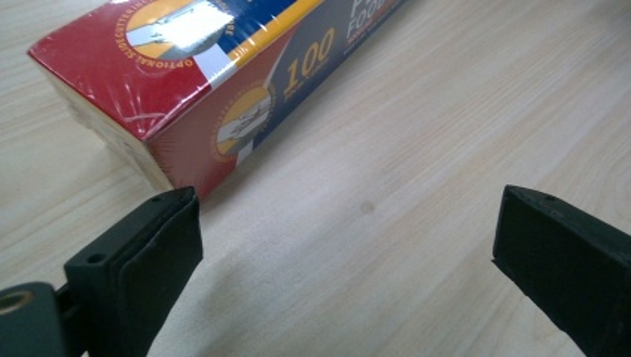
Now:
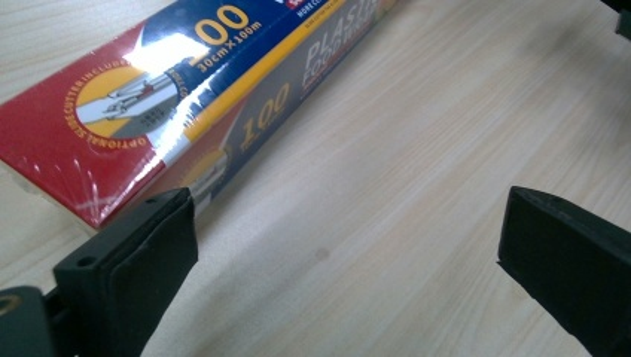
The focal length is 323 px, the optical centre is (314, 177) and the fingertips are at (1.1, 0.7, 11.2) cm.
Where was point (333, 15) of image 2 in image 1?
out of view
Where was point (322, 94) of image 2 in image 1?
[365, 52]
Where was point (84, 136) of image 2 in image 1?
[133, 57]
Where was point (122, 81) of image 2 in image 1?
[171, 9]
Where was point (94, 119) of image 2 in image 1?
[143, 42]
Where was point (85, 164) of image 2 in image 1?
[134, 82]
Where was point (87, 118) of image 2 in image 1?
[136, 41]
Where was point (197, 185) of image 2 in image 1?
[240, 124]
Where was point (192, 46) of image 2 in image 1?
out of view
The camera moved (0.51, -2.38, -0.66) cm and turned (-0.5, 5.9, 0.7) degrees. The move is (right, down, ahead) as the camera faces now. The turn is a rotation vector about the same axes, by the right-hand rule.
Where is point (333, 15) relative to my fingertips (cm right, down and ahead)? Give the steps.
Same point in image 1: out of view, so can't triangulate
Depth by eye ≈ 15.3 cm
Right of the camera = (x − centre x) × depth / focal length = (333 − 314) × 15.3 / 323 = 0.9 cm
Down from the camera = (y − centre y) × depth / focal length = (15 − 177) × 15.3 / 323 = -7.7 cm
From the fingertips = (right, down, depth) − fingertips = (0.9, -7.7, 15.3) − (1.1, 0.7, 11.2) = (-0.2, -8.4, 4.1) cm
Would the fingertips close on that exact spot? no
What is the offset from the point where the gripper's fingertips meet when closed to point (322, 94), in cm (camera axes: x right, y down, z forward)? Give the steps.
Same point in image 1: (365, 52)
Lens distortion: small
Without the rotation = (365, 52) rotated by (0.5, -5.9, -0.7) degrees = (330, 50)
Shift in y = 50 − 94 = -44 px
Pixels from centre = 50 − 177 = -127 px
Depth = (focal length × move down − pixels from centre × move ahead) / shift = (323 × (-2.38) − (-127) × (-0.66)) / (-44) = (-768.74 − 83.82) / (-44) = -852.56 / (-44) = 19.4 cm
Right of the camera = (x − centre x) × depth / focal length = (322 − 314) × 19.4 / 323 = 0.5 cm
Down from the camera = (y − centre y) × depth / focal length = (94 − 177) × 19.4 / 323 = -5.0 cm
From the fingertips = (right, down, depth) − fingertips = (0.5, -5.0, 19.4) − (1.1, 0.7, 11.2) = (-0.6, -5.7, 8.2) cm
Would the fingertips close on that exact spot? no
